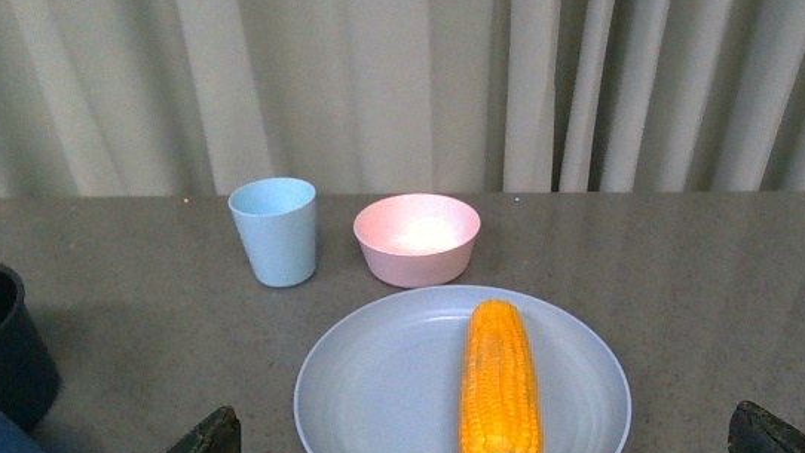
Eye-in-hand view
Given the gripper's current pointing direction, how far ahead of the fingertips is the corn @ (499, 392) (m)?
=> 0.206 m
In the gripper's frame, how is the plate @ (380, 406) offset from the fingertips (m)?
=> left 0.046 m, down 0.208 m, forward 0.240 m
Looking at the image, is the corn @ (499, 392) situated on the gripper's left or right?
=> right
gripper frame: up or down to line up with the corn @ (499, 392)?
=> down
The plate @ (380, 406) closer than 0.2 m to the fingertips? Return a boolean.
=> false
